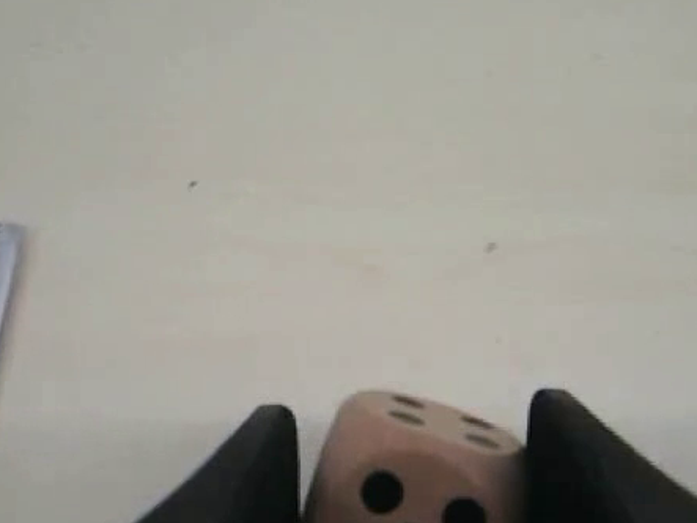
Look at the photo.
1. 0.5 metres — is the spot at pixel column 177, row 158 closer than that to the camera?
yes
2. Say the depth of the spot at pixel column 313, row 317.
around 0.23 metres
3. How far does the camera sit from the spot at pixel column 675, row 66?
around 0.25 metres
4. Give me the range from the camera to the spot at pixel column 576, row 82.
around 0.25 metres
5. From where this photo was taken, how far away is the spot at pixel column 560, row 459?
around 0.10 metres
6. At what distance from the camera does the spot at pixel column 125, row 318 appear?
around 0.24 metres
